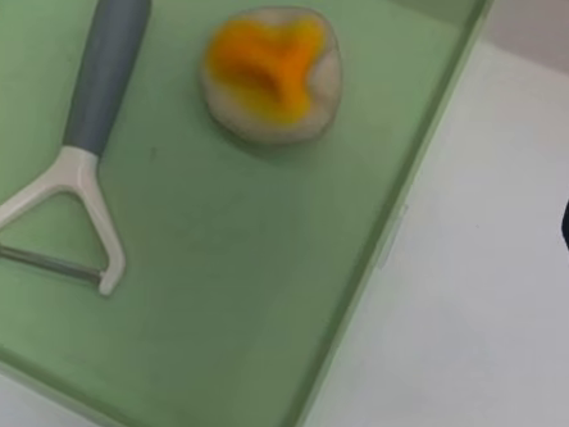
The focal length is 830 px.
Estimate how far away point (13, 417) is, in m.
0.353
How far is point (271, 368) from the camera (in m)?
0.344
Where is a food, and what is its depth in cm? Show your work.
Position in the image: (272, 67)
Endpoints: (201, 76), (341, 76)
Span in the image = 341 - 201 = 140 px
Actual span ~ 5.8 cm
Depth = focal length * actual span / span in the image = 830 * 5.8 / 140 = 34.4 cm
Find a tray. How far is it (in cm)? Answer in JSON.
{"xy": [186, 359], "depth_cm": 34.9}
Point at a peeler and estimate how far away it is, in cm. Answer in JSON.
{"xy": [123, 0], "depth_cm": 37.1}
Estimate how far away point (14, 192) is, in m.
0.378
